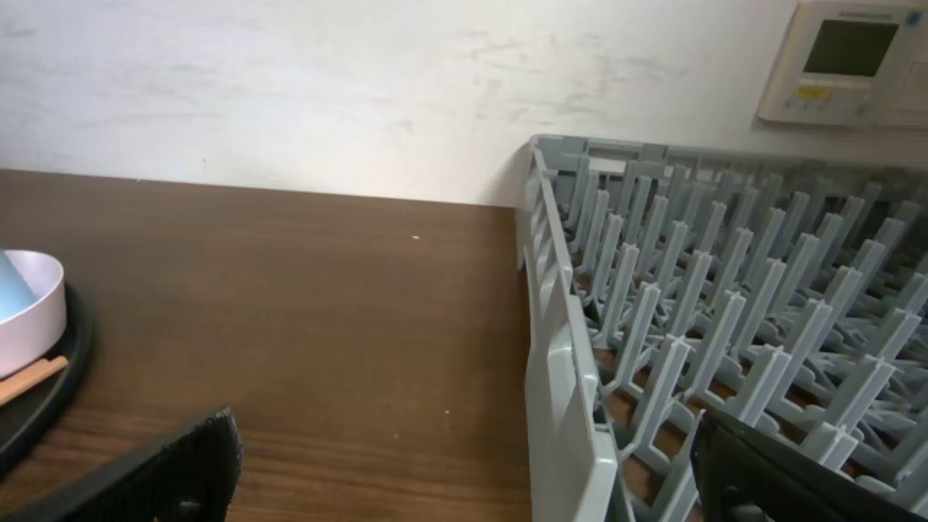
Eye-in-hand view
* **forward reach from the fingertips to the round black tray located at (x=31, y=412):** 0.151 metres
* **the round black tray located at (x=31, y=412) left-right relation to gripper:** Left
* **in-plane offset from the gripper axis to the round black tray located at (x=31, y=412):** 0.268 metres left, 0.137 metres down
